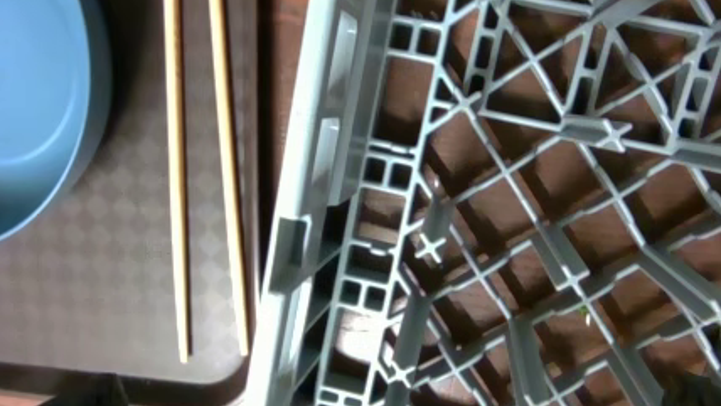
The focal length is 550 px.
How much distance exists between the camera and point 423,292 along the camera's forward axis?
0.29 m

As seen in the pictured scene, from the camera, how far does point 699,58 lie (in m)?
0.24

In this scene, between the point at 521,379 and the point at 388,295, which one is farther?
the point at 388,295

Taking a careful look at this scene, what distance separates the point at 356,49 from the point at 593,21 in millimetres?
112

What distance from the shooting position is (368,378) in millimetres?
305

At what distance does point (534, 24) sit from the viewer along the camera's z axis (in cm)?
26.1

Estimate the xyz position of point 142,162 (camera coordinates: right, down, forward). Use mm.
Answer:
(-124, -23, 317)

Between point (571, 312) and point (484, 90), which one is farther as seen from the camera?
point (571, 312)

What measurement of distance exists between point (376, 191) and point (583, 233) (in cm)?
10.9

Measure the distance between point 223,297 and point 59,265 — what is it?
0.352 feet

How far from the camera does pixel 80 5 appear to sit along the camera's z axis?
0.850 ft

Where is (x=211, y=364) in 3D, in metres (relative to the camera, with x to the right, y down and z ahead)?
(-0.090, 0.098, 0.330)

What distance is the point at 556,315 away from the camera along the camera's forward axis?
28.7 centimetres

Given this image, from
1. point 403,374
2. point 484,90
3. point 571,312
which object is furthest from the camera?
point 571,312

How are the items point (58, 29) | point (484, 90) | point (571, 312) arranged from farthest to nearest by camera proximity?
point (58, 29), point (571, 312), point (484, 90)

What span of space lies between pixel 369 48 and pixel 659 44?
13.6cm

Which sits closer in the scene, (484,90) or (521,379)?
(521,379)

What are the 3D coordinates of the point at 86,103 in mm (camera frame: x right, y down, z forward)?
(-131, -48, 268)

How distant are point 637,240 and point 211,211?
0.744 ft

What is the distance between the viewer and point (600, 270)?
277mm

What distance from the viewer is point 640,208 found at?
27.0 cm

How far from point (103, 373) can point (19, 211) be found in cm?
11.1

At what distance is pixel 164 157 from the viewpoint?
1.031ft
